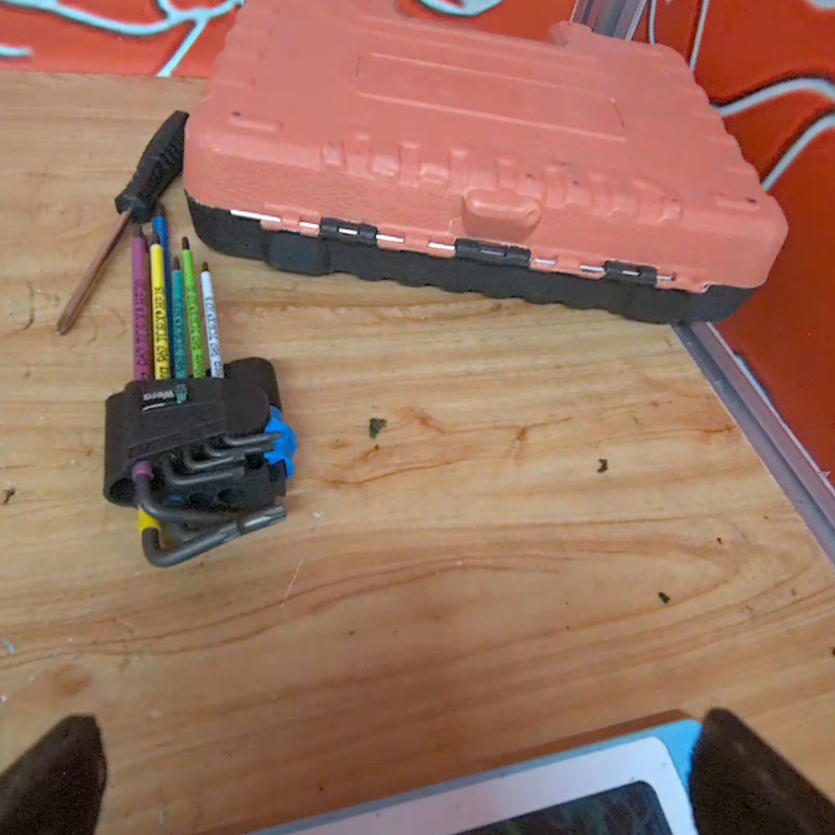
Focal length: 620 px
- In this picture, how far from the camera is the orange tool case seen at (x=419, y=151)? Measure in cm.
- 25.9cm.
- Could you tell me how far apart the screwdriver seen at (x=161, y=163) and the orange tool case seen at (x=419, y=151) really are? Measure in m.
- 0.129m.
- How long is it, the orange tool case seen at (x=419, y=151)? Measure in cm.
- 25.2cm.
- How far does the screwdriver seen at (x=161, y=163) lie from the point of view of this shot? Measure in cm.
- 29.8cm.
